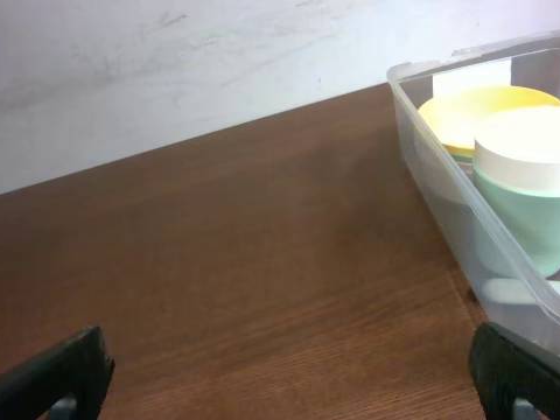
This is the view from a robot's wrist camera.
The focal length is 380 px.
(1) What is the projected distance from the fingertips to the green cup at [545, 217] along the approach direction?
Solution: 130 mm
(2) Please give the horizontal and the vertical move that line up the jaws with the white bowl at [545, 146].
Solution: Right: 151 mm, up: 8 mm
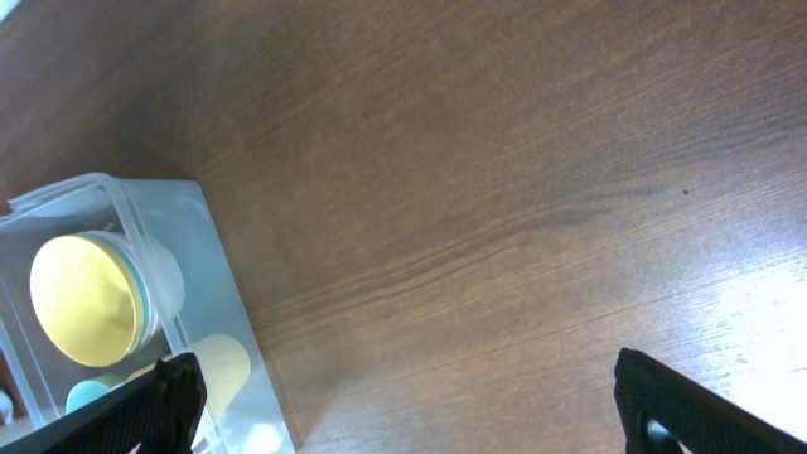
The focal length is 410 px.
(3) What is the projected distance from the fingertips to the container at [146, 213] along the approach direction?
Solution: 211 mm
